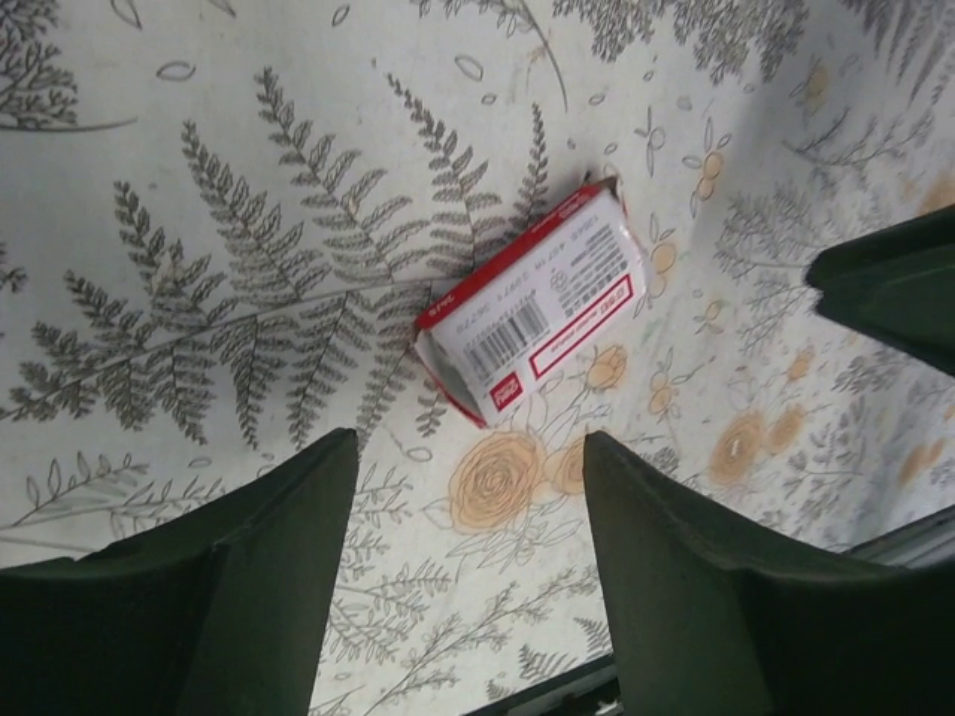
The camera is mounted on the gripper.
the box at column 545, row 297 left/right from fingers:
0.022 metres to the right
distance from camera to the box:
0.162 metres
